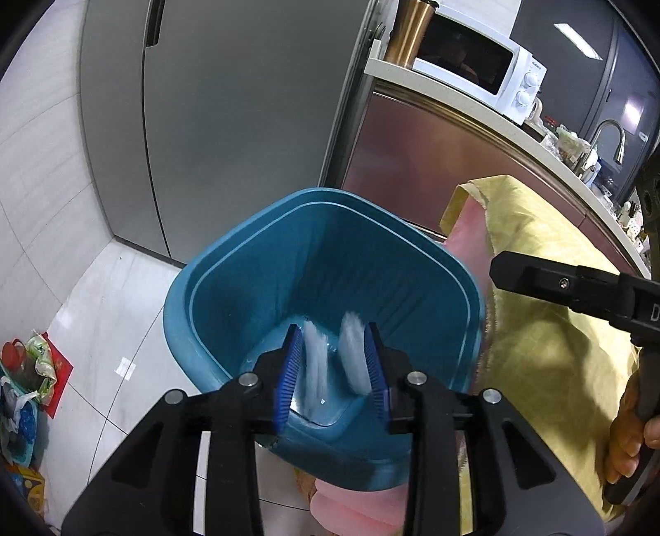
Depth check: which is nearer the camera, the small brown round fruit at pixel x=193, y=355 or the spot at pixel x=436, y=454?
I'd need a view that shows the small brown round fruit, and this one doesn't.
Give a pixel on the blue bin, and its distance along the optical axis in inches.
x=322, y=297, 13 inches
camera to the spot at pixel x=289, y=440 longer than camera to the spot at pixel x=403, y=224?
Nope
